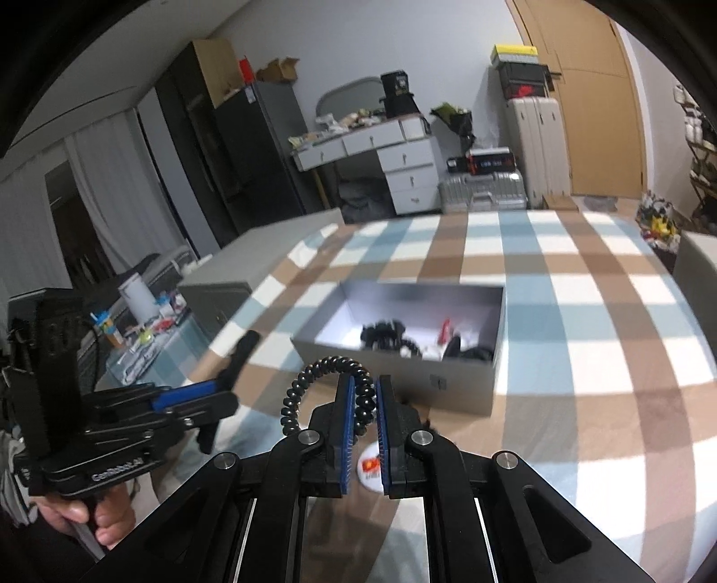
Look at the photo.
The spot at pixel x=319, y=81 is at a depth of 1645 mm.
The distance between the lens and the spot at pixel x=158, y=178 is 2205 mm.
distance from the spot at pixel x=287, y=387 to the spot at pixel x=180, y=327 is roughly 706 mm
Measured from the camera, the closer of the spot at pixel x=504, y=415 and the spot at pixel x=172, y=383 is the spot at pixel x=504, y=415.
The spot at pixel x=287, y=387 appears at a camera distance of 292 mm.
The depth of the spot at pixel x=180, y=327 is 765 mm.
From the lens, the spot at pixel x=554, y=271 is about 308 mm away.
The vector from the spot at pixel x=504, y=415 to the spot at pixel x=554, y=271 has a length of 230 mm.
